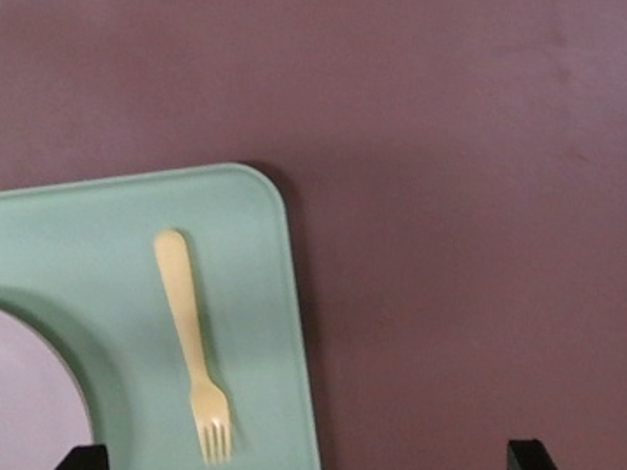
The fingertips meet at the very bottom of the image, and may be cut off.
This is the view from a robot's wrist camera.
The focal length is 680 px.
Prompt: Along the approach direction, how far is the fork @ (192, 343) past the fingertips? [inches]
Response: 11.2 inches

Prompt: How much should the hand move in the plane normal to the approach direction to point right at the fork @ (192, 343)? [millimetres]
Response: left 95 millimetres, then down 66 millimetres

